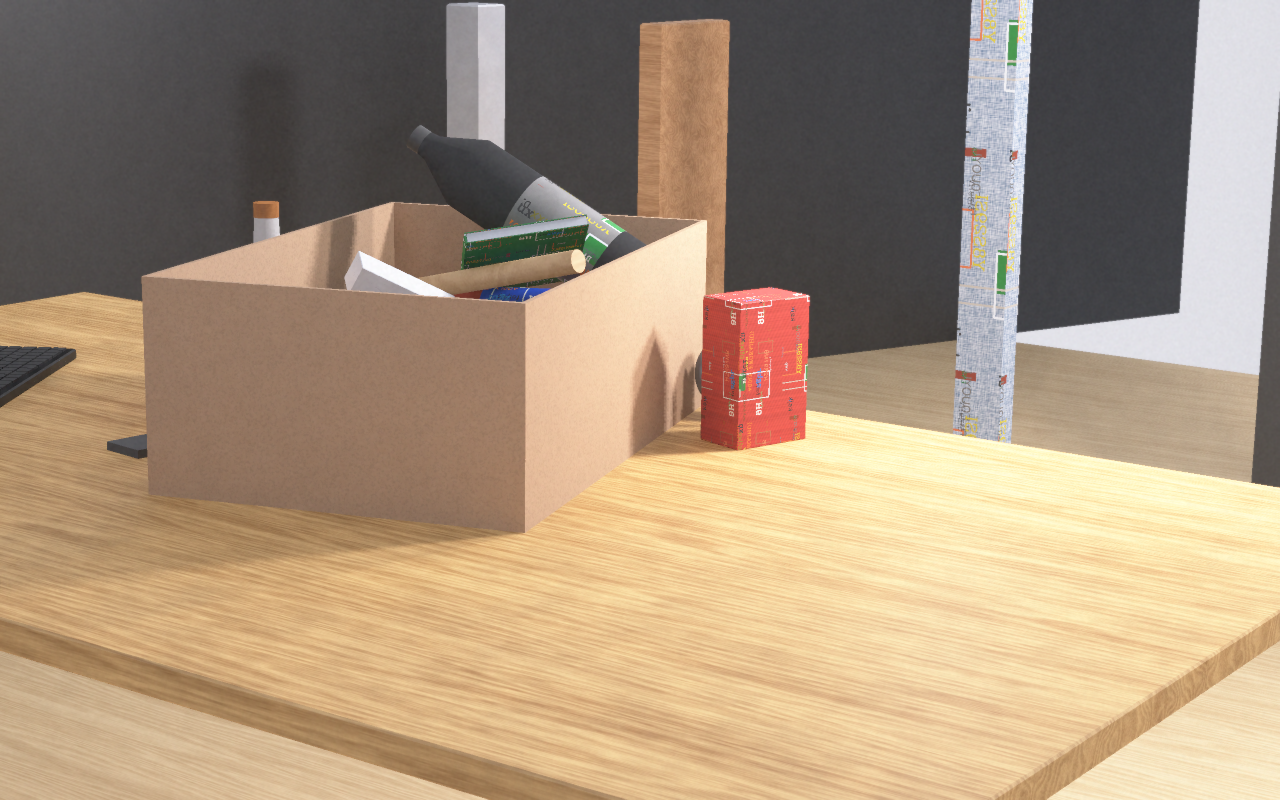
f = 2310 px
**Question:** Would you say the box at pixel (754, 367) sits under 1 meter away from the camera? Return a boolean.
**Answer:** false

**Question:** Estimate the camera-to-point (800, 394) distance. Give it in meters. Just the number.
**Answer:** 2.55

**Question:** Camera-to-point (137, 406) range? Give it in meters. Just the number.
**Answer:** 2.69

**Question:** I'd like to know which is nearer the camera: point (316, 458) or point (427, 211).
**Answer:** point (316, 458)

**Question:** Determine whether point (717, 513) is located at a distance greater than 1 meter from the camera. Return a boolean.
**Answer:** true

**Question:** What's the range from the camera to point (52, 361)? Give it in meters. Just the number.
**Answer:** 2.86

